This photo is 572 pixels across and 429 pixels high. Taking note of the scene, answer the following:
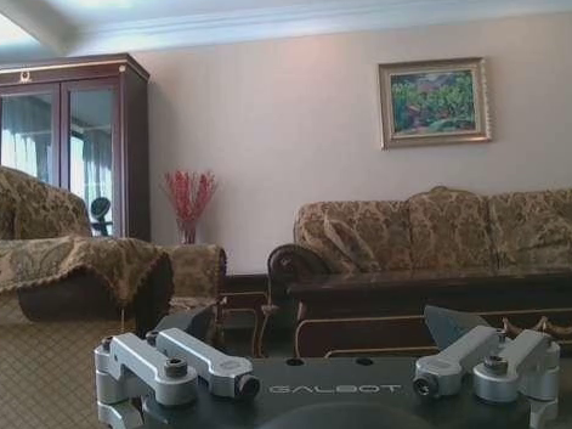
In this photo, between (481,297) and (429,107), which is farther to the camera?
(429,107)

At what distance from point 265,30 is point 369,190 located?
142.3 centimetres

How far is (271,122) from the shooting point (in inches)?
136.95

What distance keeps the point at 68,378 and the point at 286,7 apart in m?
3.054

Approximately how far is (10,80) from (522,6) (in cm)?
363.3

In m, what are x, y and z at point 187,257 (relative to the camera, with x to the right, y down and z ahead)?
(-0.416, 0.180, 2.033)

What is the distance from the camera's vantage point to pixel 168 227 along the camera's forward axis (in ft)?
11.418

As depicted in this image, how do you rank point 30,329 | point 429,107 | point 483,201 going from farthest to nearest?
point 429,107
point 483,201
point 30,329

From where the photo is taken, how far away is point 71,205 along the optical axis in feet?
6.657

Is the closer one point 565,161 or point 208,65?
point 565,161

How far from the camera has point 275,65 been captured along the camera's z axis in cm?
351.7

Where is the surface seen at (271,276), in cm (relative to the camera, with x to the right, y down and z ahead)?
(-7.6, 32.3, 250.7)

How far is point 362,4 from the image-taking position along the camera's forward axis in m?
3.450

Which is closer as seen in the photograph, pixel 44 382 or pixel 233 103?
pixel 44 382

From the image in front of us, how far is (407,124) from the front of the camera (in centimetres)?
336.6

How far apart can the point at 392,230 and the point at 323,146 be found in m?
0.820

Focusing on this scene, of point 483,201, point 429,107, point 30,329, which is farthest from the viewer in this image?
point 429,107

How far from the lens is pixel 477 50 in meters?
3.366

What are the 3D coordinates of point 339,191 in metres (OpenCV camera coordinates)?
(0.377, -0.163, 3.381)

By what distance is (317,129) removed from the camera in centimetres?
343.8

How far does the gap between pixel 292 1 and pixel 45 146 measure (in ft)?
6.574

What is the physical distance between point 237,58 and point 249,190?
0.996 metres

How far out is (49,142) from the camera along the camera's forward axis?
3246mm
